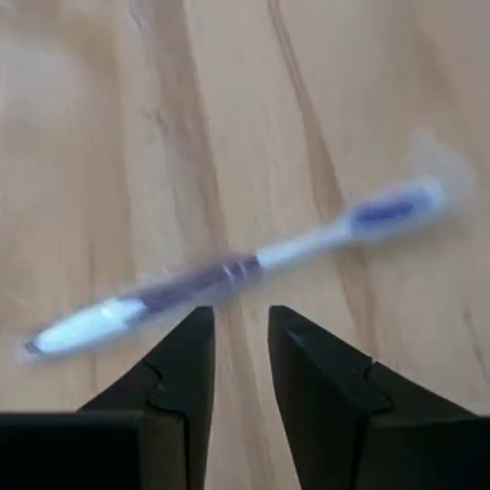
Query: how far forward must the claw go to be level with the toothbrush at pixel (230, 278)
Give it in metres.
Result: 0.06 m along the approach axis.
